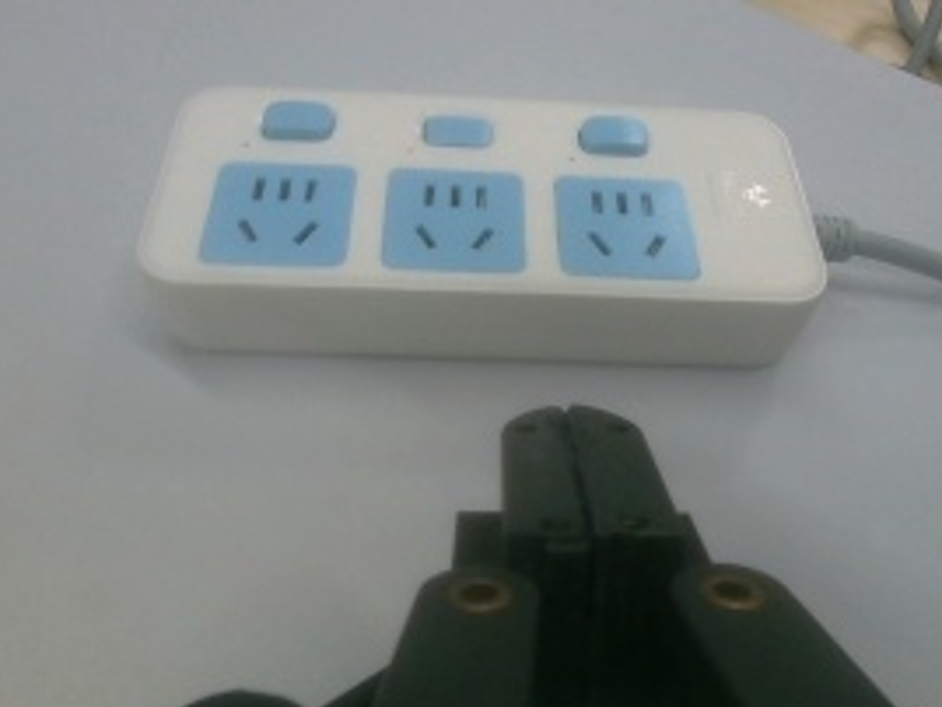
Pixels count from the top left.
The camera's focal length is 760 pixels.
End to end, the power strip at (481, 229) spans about 0.164 m.
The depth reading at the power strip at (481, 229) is 0.186 m.
